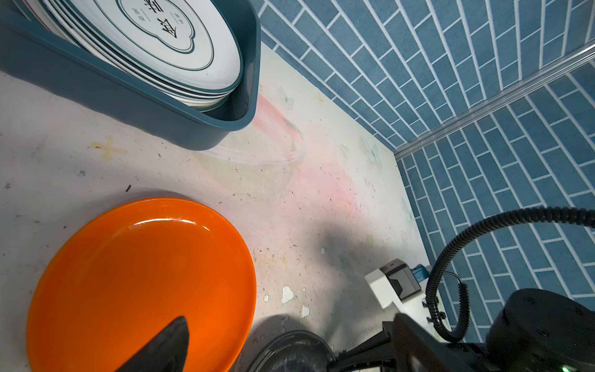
Since the orange plate at 158,261 won't move, the dark teal plastic bin at 40,58 must go to the right in the image to meet it.
Along the image's vertical axis, the dark teal plastic bin at 40,58 is displaced from the orange plate at 158,261 in this direction: up.
